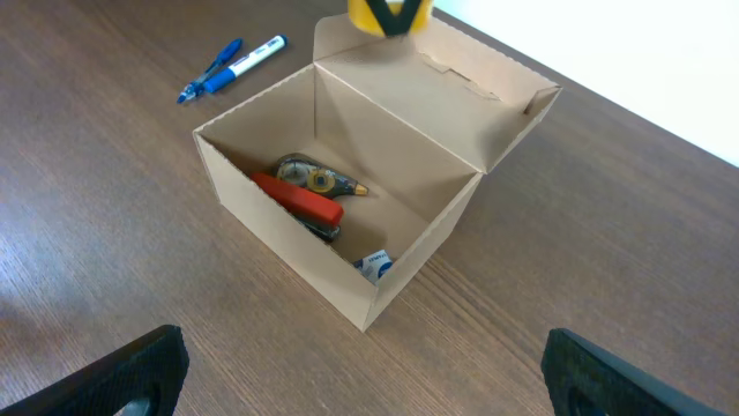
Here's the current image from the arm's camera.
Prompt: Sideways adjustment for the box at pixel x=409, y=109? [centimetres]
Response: 3.7 centimeters right

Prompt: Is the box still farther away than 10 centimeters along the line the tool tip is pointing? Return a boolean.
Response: true

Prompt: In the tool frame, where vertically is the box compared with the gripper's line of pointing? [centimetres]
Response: 1.1 centimeters up

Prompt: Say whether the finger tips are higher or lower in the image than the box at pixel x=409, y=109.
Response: lower

